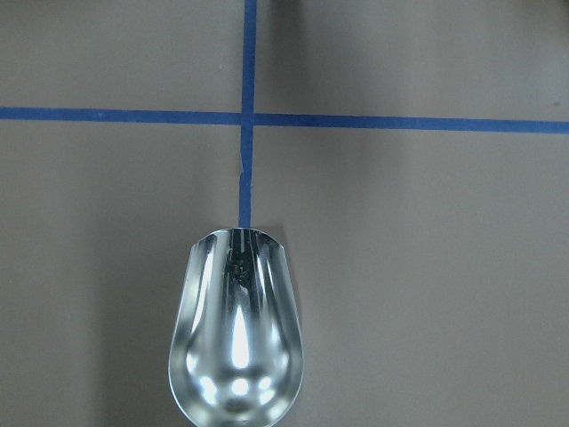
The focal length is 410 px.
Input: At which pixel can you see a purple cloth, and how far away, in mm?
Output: This photo doesn't show any purple cloth.
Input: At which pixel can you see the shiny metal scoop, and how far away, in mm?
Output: [236, 338], 301 mm
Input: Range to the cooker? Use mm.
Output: I can't find the cooker in this picture.
